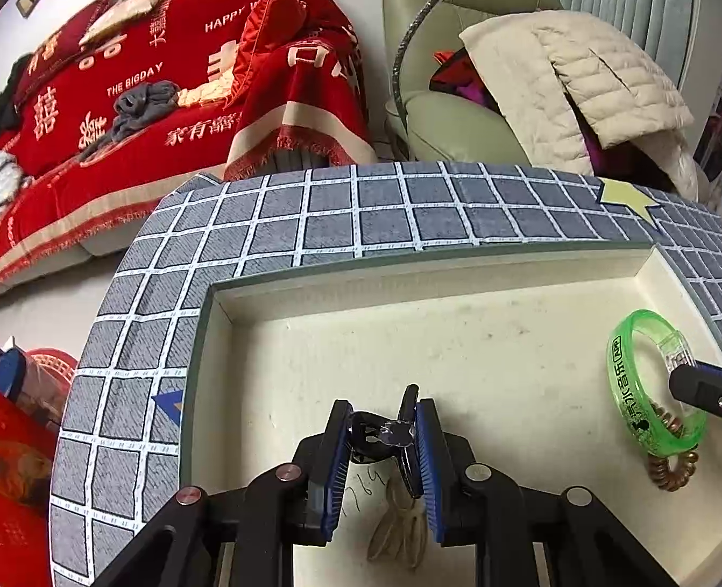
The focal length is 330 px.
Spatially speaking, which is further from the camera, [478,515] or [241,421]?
[241,421]

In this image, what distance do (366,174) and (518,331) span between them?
0.613 feet

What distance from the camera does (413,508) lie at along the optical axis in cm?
10.9

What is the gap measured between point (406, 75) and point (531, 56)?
0.401 m

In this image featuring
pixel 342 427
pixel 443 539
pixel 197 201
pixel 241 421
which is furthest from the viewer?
pixel 197 201

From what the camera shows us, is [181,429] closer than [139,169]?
Yes

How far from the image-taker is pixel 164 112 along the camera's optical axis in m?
0.849

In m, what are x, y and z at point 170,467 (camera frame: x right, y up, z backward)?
(-0.095, -0.081, -0.126)

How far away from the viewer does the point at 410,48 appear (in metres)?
0.780

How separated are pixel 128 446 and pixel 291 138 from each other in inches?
26.64

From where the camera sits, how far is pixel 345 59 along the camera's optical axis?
709 mm

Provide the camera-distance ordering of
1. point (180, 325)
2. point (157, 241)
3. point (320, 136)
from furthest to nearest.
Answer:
1. point (320, 136)
2. point (157, 241)
3. point (180, 325)

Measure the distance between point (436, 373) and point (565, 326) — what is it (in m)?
0.084

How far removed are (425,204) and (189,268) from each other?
0.595 ft

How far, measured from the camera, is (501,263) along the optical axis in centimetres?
16.8

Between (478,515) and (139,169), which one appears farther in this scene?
(139,169)

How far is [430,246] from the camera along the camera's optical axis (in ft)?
0.706

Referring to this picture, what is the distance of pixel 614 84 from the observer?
35.5 cm

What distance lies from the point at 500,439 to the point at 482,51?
2.398ft

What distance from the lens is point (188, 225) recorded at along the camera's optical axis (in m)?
0.251

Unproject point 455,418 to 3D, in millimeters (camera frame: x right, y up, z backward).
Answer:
(41, -55, -135)

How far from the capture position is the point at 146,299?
7.82 inches

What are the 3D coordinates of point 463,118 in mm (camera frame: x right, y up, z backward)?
(180, 326, -530)
